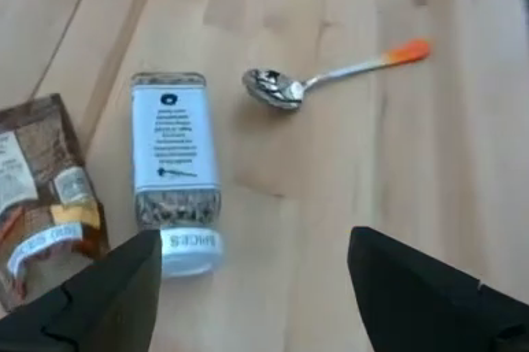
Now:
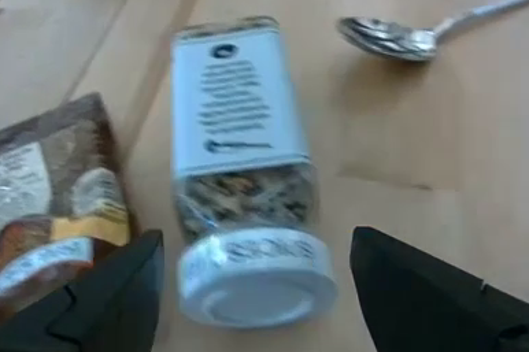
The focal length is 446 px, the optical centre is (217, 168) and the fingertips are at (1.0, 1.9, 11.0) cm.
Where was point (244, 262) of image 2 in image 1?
[179, 247]
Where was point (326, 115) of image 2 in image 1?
[229, 137]
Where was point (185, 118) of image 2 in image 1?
[143, 149]
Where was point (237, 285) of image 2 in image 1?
[172, 257]
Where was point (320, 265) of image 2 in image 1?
[217, 248]
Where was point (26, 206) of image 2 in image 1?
[15, 188]
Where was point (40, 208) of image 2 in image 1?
[29, 192]
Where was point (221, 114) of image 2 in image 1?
[166, 149]
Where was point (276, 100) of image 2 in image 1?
[201, 143]
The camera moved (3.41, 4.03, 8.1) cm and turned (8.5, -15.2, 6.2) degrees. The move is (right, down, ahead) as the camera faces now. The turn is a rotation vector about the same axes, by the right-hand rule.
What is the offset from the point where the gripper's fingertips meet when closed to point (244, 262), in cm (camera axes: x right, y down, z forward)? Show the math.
In image 1: (179, 247)
Lens distortion: small
Without the rotation = (179, 247) rotated by (-8.5, 15.2, -6.2) degrees = (312, 317)
Disparity in x = 312 - 244 = 68 px
Pixels from centre = 312 - 217 = 95 px
Depth = (focal length * move right - pixels from centre * move ahead) / disparity = (446 * 3.41 - 95 * 8.1) / 68 = (1520.86 - 769.5) / 68 = 751.36 / 68 = 11.0 cm
Right of the camera = (x - centre x) * depth / focal length = (244 - 217) * 11.0 / 446 = 0.7 cm
Down from the camera = (y - centre y) * depth / focal length = (262 - 168) * 11.0 / 446 = 2.3 cm
Offset = (right, down, depth) - fingertips = (0.7, 2.3, 11.0) - (1.0, 1.9, 11.0) = (-0.3, 0.4, 0.0) cm
Between the fingers? yes
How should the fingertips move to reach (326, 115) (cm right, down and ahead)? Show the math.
In image 1: (229, 137)
Lens distortion: small
Without the rotation = (229, 137) rotated by (-8.5, 15.2, -6.2) degrees = (351, 196)
Disparity in y = 196 - 115 = 81 px
Pixels from centre = 196 - 168 = 28 px
Depth = (focal length * move down - pixels from centre * move ahead) / disparity = (446 * 4.03 - 28 * 8.1) / 81 = (1797.38 - 226.8) / 81 = 1570.58 / 81 = 19.4 cm
Right of the camera = (x - centre x) * depth / focal length = (326 - 217) * 19.4 / 446 = 4.7 cm
Down from the camera = (y - centre y) * depth / focal length = (115 - 168) * 19.4 / 446 = -2.3 cm
Offset = (right, down, depth) - fingertips = (4.7, -2.3, 19.4) - (1.0, 1.9, 11.0) = (3.7, -4.2, 8.4) cm
Between the fingers? no
